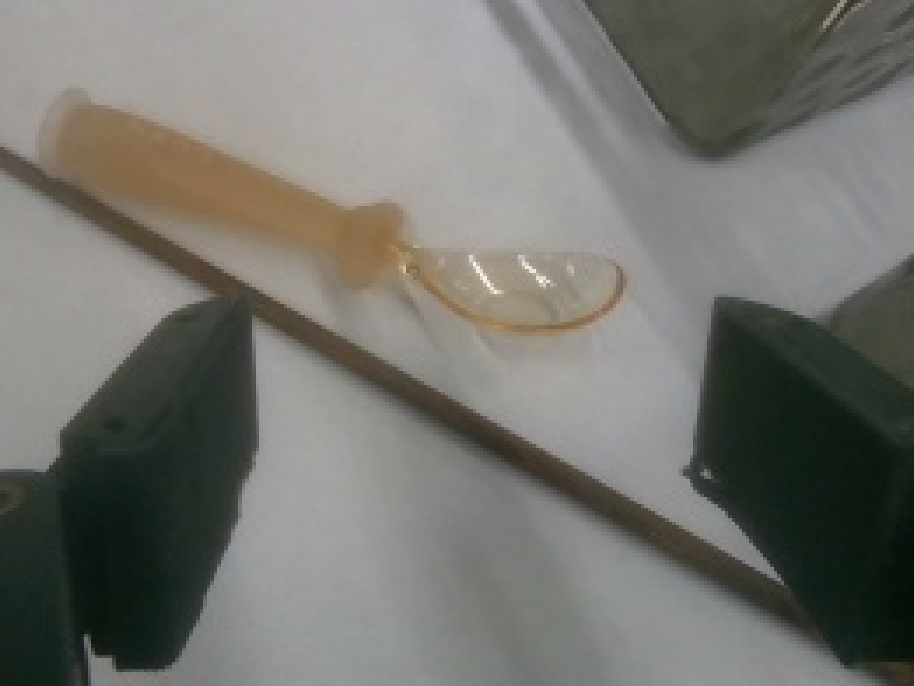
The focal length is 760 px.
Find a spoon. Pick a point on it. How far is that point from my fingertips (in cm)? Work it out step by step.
Where the fingertips would meet: at (468, 339), depth ≈ 11.2 cm
Spoon: at (527, 292), depth ≈ 17.4 cm
Forward = object depth - fingertip depth = 17.4 - 11.2 = 6.2 cm
Right of the fingertips ≈ 1.8 cm
Down from the fingertips ≈ -0.7 cm
Straight-line distance = sqrt(forward^2 + right^2 + down^2) = sqrt(6.2^2 + 1.8^2 + (-0.7)^2) = 6.5 cm
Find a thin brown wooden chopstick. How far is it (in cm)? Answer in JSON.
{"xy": [642, 526], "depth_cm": 15.5}
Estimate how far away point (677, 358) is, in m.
0.170
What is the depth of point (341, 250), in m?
0.172
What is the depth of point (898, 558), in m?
0.068
